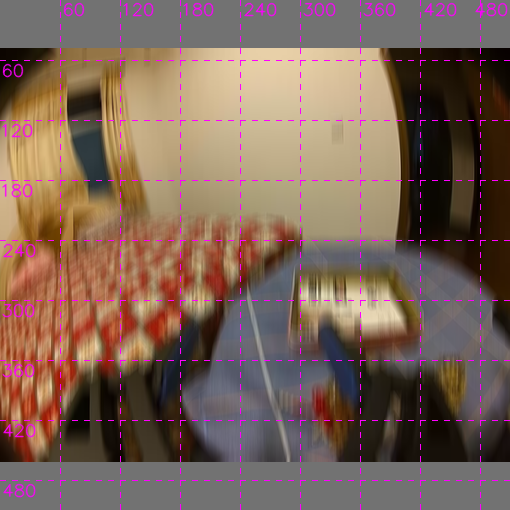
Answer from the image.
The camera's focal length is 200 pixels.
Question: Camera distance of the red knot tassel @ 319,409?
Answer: Roughly 16.2 cm.

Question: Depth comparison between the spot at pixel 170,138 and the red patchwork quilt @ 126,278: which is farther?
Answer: The spot at pixel 170,138 sits farther back.

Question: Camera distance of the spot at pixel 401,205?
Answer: It's roughly 108.6 cm from the lens.

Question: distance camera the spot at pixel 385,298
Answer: 30.9 cm or so.

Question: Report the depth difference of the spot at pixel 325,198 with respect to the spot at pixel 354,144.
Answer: 31.7 cm farther.

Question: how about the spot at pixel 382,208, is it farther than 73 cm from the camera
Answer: Yep.

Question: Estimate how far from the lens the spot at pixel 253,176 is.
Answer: 165.8 cm or so.

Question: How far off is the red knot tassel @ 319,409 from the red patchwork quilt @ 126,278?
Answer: About 62.3 cm.

